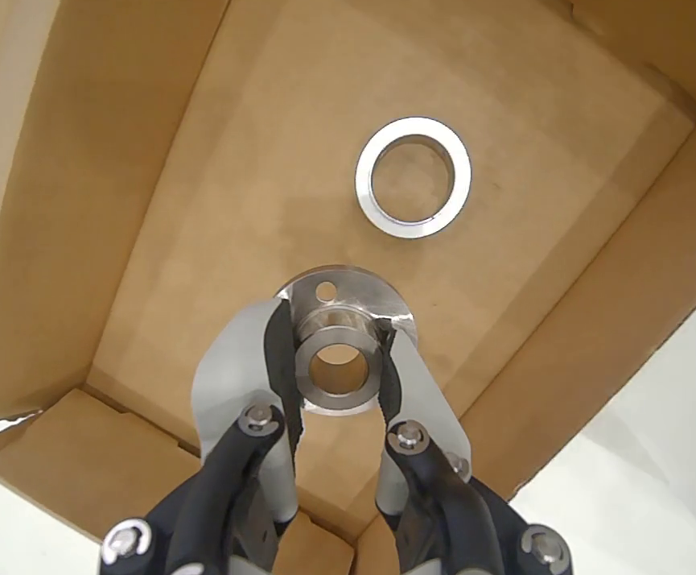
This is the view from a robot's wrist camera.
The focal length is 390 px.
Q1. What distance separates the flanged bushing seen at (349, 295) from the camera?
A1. Around 129 millimeters

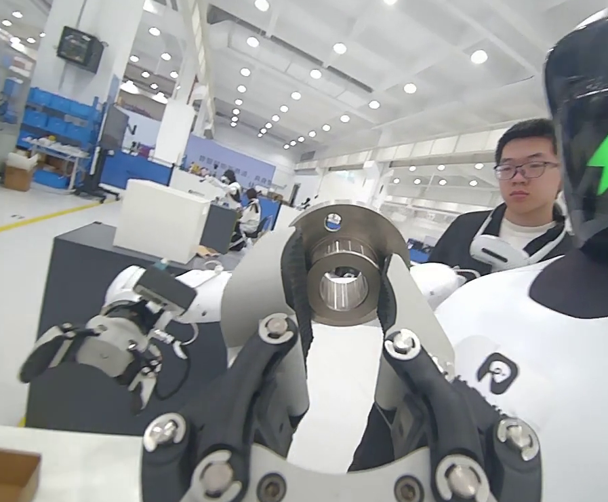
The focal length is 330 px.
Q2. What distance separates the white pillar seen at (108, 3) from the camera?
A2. Around 4750 millimeters

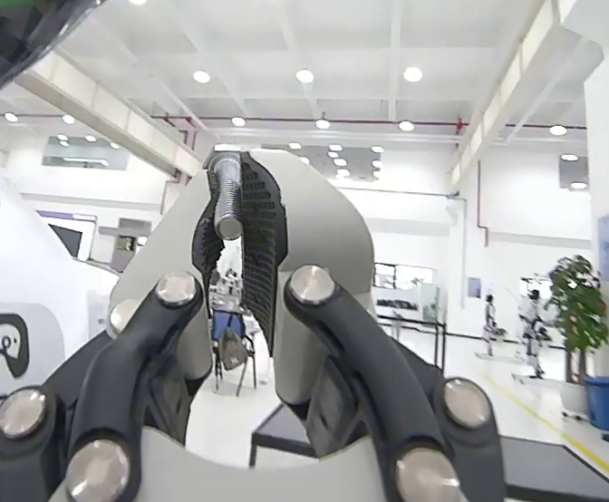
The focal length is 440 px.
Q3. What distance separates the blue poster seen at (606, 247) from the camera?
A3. Around 5354 millimeters

